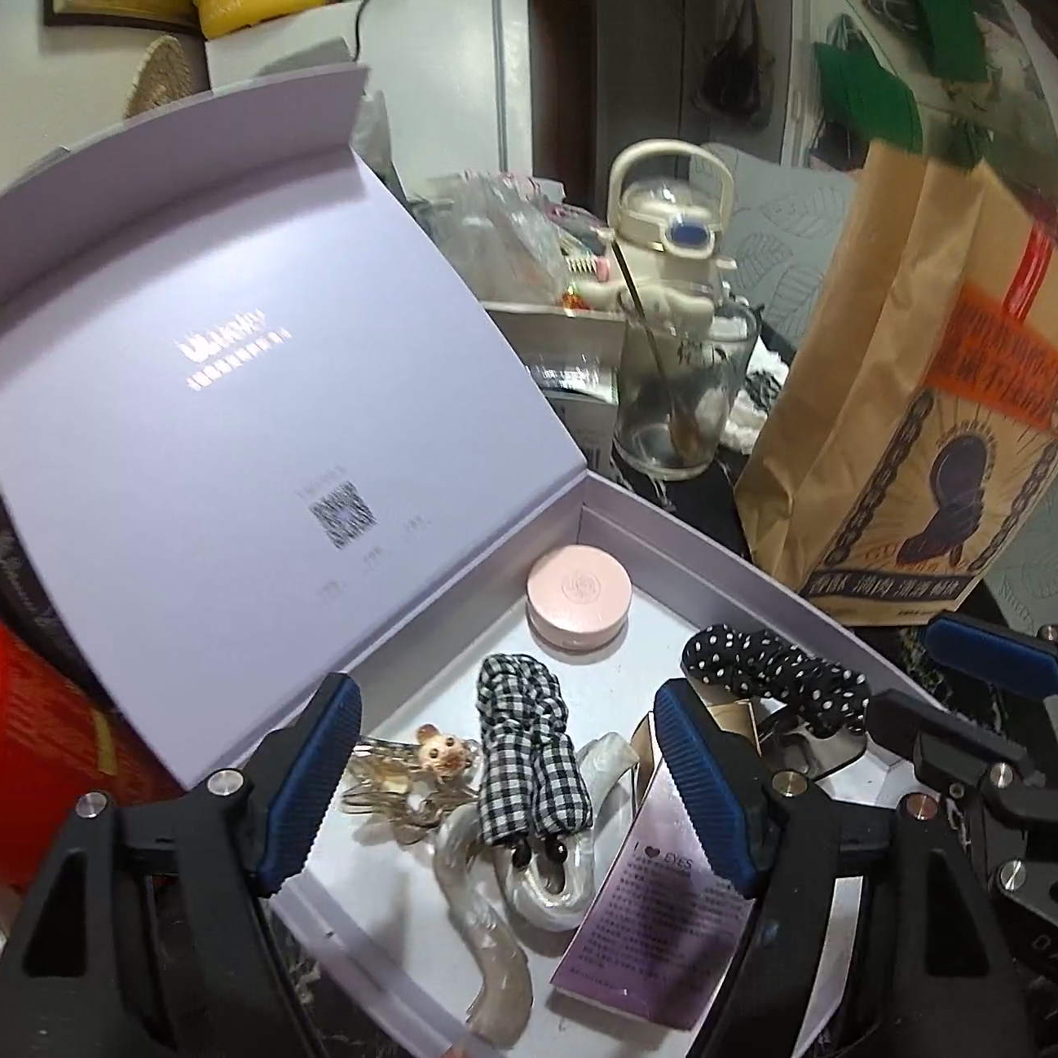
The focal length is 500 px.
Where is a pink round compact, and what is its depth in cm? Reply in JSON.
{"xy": [579, 588], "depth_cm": 23.2}
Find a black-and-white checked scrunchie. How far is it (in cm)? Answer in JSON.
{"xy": [502, 688], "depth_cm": 18.6}
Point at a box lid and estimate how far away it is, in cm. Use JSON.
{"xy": [230, 372], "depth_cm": 16.2}
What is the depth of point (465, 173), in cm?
63.3
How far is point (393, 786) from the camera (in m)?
0.176
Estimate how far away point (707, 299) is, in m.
0.294
